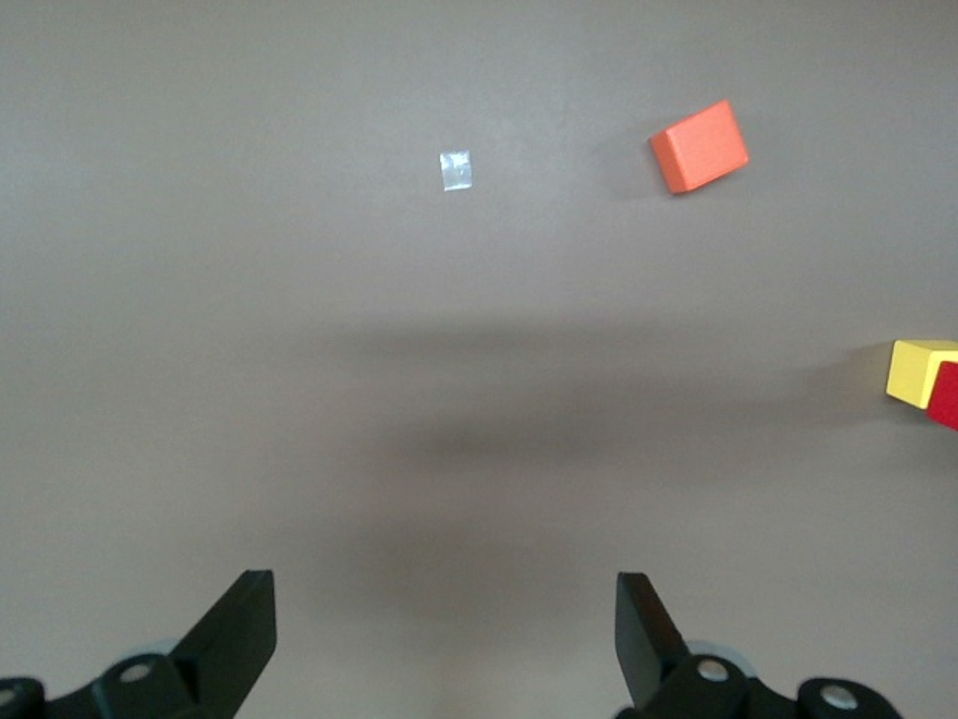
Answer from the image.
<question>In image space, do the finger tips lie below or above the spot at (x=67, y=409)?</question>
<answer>Below.</answer>
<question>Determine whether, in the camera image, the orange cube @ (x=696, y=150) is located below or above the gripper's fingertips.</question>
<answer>Above.</answer>
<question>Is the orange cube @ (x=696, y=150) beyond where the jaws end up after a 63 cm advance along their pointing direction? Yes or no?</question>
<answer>No.</answer>
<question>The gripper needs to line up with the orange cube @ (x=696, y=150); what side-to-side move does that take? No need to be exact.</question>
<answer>Right: 0.17 m.</answer>
